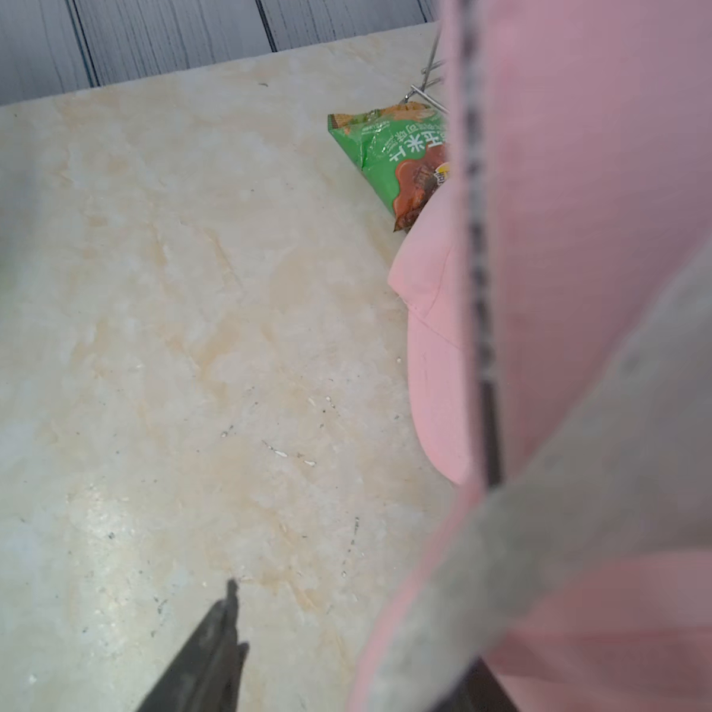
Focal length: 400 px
**500 millimetres forward along the gripper axis — would that still leave it short of the green snack packet? (yes/no)**
no

**Find the gripper displacement, left-right and up-down in the camera view, that aligns it with the green snack packet.**
right by 53 millimetres, up by 105 millimetres

